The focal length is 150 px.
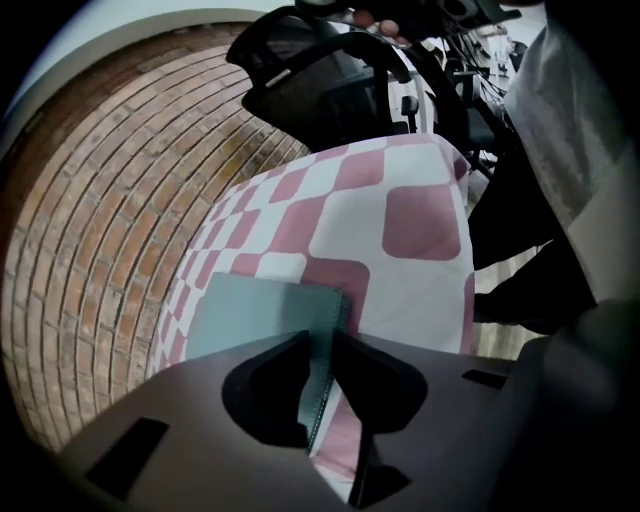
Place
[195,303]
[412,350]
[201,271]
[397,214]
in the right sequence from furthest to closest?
1. [201,271]
2. [195,303]
3. [397,214]
4. [412,350]

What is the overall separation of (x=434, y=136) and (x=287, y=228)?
0.827 feet

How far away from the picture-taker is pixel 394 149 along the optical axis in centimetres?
17.2

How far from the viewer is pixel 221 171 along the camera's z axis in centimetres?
44.2

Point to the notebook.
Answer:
(249, 315)

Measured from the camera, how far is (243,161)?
1.667 ft

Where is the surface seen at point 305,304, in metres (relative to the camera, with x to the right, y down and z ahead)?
(-0.012, 0.038, 0.119)

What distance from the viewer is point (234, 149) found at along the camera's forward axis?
46.4 cm

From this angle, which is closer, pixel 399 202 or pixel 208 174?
pixel 399 202

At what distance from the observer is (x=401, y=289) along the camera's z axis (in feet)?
0.331

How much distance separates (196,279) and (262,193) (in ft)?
0.744

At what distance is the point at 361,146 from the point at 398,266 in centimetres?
21.3

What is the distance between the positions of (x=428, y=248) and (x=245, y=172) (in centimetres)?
65.9

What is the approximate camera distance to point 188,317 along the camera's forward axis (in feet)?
0.719

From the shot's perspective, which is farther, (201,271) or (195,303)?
(201,271)

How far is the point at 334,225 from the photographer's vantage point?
0.514 ft

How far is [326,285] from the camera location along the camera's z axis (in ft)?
0.428

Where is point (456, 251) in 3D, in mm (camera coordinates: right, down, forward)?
(104, -5, 92)
